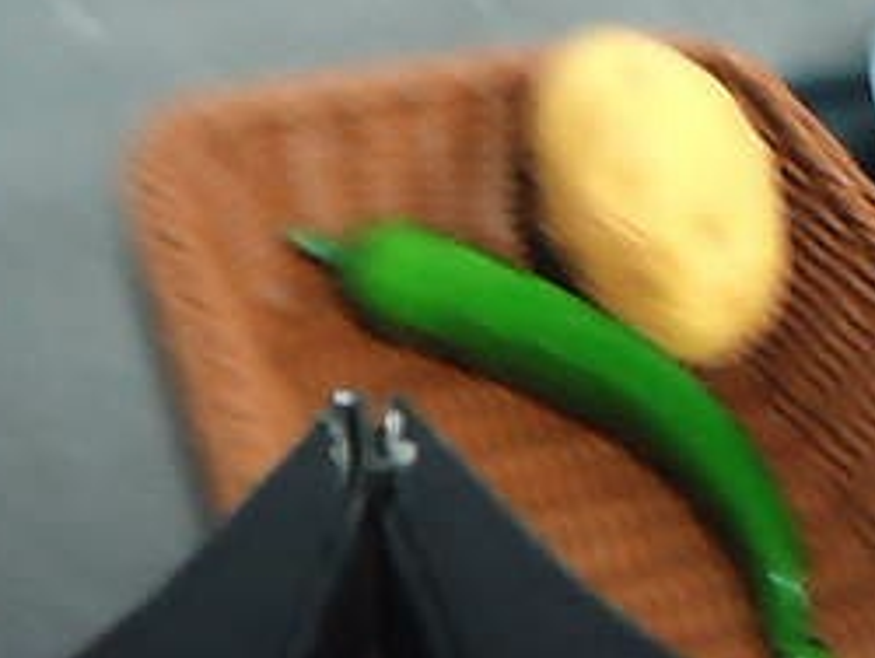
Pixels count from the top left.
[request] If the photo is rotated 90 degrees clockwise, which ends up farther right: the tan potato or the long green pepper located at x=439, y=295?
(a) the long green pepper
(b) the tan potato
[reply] (b)
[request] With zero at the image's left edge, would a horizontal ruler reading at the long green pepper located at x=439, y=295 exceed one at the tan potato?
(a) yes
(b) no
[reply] (b)
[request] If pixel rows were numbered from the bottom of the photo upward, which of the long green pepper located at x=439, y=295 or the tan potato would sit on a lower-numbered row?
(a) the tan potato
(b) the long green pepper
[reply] (b)
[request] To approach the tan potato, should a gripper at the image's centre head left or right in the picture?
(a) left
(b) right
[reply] (b)
